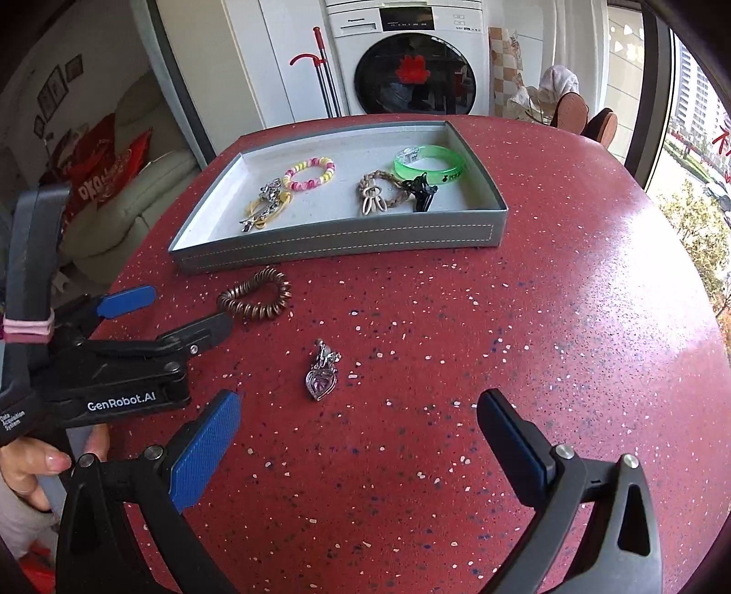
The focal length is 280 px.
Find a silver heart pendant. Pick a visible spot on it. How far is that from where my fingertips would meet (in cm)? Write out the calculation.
Where the fingertips would meet: at (360, 389), depth ≈ 12.9 cm
Silver heart pendant: at (320, 380), depth ≈ 15.9 cm
Forward = object depth - fingertip depth = 15.9 - 12.9 = 3.0 cm
Right of the fingertips ≈ -2.2 cm
Down from the fingertips ≈ 0.3 cm
Straight-line distance = √(forward² + right² + down²) = √(3.0² + (-2.2)² + 0.3²) = 3.7 cm
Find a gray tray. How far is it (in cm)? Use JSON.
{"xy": [320, 209], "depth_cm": 25.3}
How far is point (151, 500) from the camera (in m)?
0.04
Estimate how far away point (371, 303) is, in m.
0.19
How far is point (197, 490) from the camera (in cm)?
6.4
